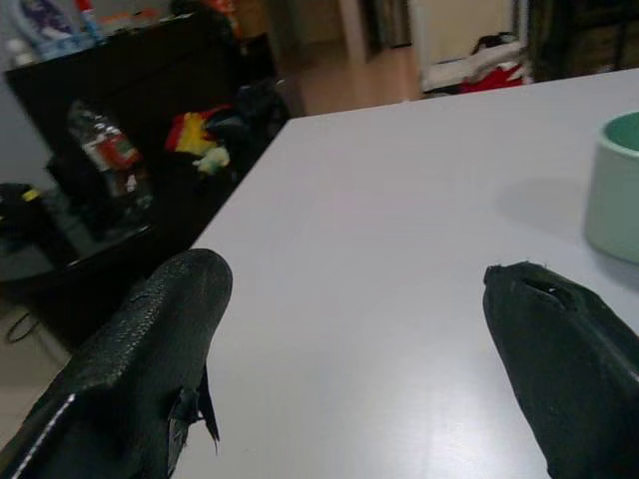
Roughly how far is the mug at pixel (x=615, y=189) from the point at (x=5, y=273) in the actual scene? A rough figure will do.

approx 126 cm

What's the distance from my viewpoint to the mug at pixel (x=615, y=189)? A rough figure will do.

26 cm.

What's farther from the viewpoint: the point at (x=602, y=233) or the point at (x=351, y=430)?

The point at (x=602, y=233) is more distant.

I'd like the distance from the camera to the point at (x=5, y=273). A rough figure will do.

Maybe 102 cm.

